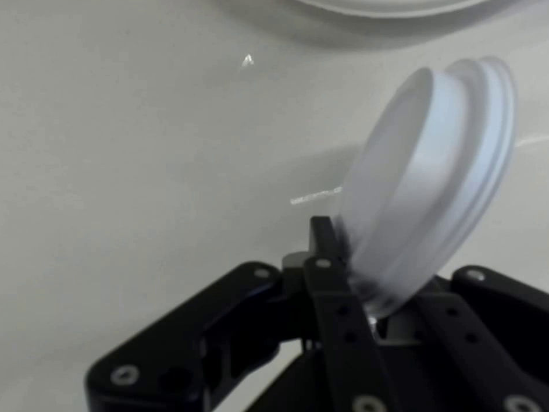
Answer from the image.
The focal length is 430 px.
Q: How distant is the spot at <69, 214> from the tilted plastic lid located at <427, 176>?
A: 180 millimeters
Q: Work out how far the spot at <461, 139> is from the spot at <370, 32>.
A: 97 millimeters
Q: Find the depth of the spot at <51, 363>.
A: 253 millimeters
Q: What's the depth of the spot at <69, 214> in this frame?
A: 217 millimeters
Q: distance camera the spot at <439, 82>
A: 120 millimeters
